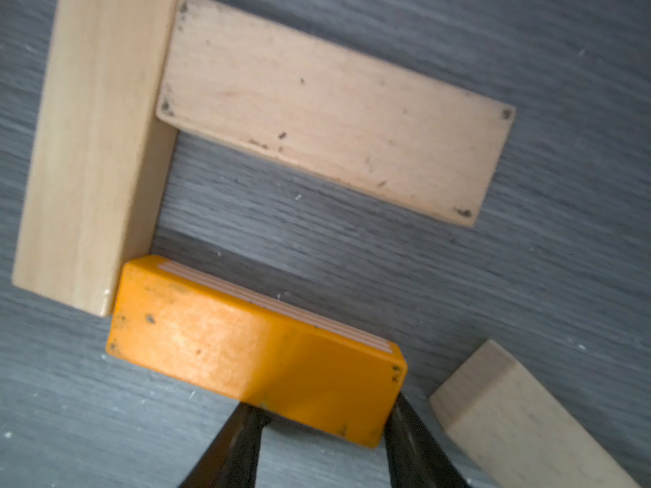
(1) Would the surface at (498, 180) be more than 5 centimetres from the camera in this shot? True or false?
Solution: true
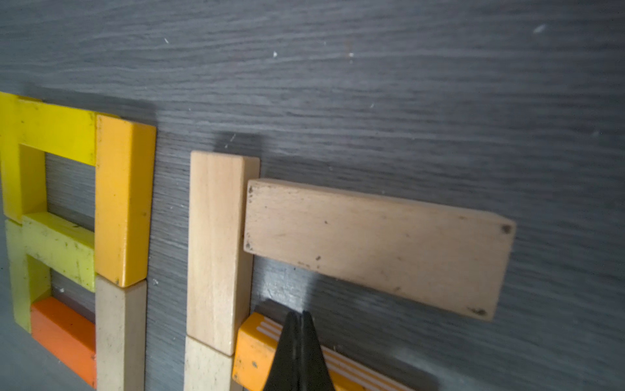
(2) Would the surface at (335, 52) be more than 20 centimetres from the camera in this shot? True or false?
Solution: false
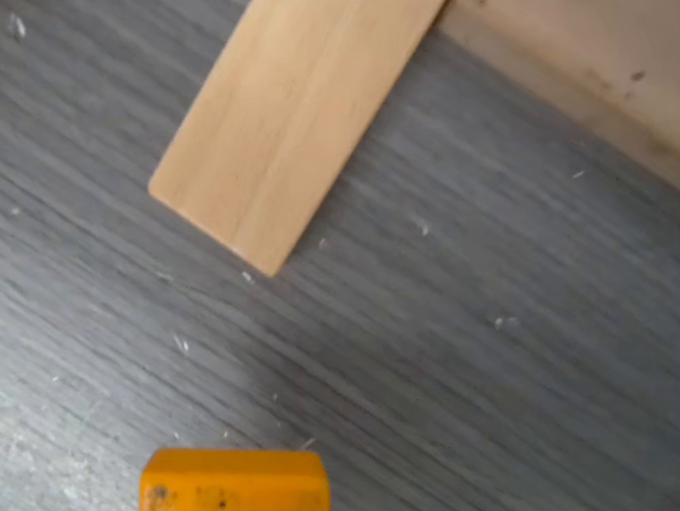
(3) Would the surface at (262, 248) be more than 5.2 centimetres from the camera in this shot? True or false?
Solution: true
